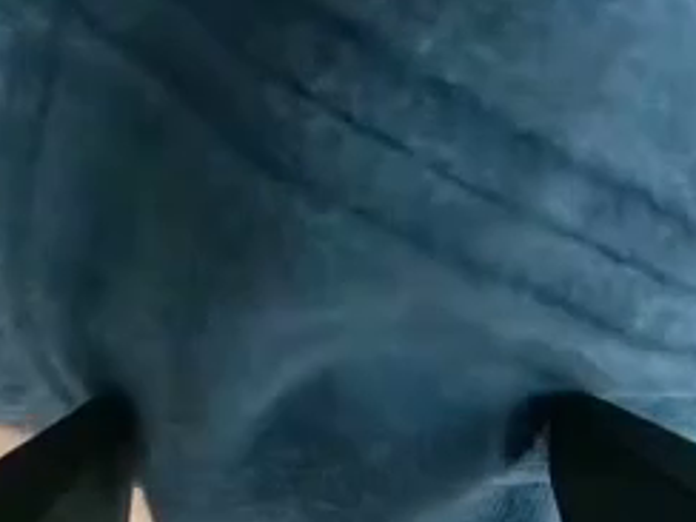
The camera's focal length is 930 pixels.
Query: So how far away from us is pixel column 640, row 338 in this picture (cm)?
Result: I'd say 10.4 cm.
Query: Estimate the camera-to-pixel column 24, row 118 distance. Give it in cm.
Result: The depth is 8.9 cm.
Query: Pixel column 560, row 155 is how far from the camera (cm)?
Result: Estimated at 9.0 cm.
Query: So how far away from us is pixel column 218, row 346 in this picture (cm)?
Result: The camera is 9.3 cm from pixel column 218, row 346.
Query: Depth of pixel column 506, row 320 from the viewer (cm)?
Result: About 9.8 cm.
